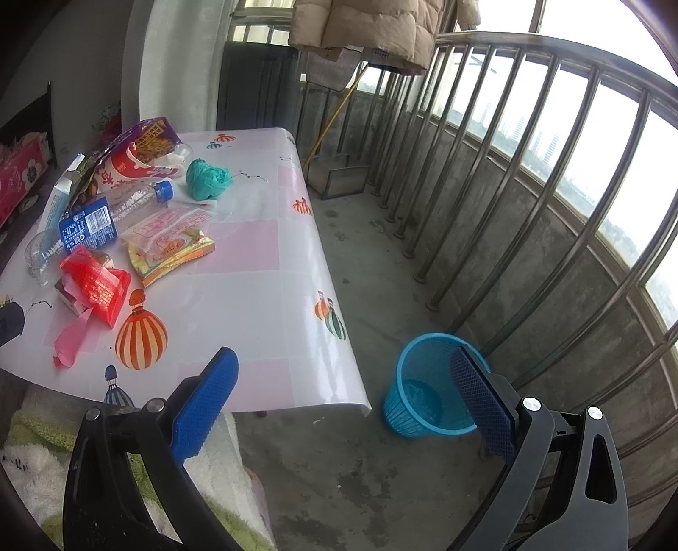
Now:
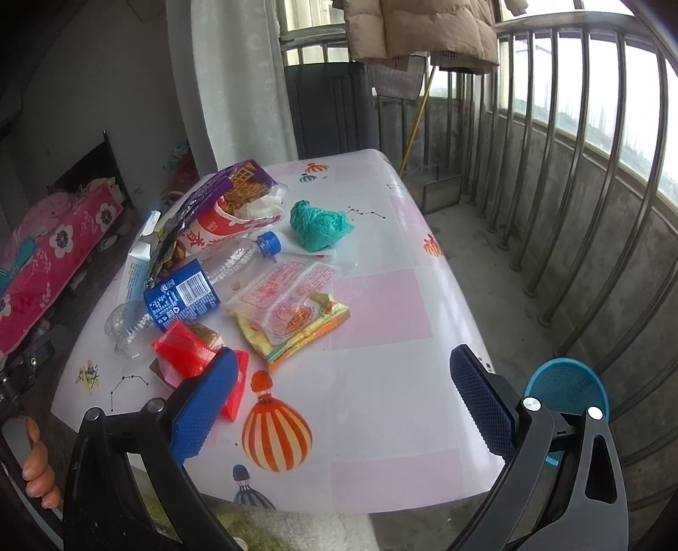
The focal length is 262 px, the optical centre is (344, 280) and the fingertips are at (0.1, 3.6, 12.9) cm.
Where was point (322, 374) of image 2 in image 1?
[184, 291]
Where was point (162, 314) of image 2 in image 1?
[71, 240]
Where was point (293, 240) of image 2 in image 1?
[185, 191]
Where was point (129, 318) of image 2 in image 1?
[45, 245]
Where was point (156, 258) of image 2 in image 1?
[74, 192]
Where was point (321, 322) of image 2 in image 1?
[189, 250]
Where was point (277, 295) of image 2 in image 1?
[161, 229]
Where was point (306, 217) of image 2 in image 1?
[197, 171]
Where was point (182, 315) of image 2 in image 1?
[86, 243]
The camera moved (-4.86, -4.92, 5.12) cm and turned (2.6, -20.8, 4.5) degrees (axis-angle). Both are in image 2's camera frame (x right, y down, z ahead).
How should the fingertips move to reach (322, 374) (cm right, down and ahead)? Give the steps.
Match in image 1: (184, 291)
Lens distortion: significant, but it mostly cancels in the depth
With the camera's turn undone = (184, 291) rotated by (-2.6, 20.8, -4.5) degrees = (296, 308)
Parallax in y = 308 − 374 = -66 px
Pixels from centre = 308 − 280 = 28 px
Depth = (focal length × move down − pixels from centre × move ahead) / parallax = (262 × (-4.92) − 28 × 5.12) / (-66) = (-1289.04 − 143.36) / (-66) = -1432.4 / (-66) = 21.7 cm
Right of the camera ≈ -1.9 cm
Down from the camera ≈ 8.1 cm
From the fingertips = (right, down, depth) − fingertips = (-1.9, 8.1, 21.7) − (0.1, 3.6, 12.9) = (-2.0, 4.5, 8.8) cm
If I closed now, would that point be between the fingertips? no
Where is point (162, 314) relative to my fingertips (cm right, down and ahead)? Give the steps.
Match in image 1: (71, 240)
Lens distortion: too large to triangulate
Depth ≈ 22.2 cm
Right of the camera ≈ -18.8 cm
Down from the camera ≈ 3.6 cm
From the fingertips = (right, down, depth) − fingertips = (-18.8, 3.6, 22.2) − (0.1, 3.6, 12.9) = (-18.9, 0.0, 9.3) cm
If I closed now, would that point be between the fingertips? no
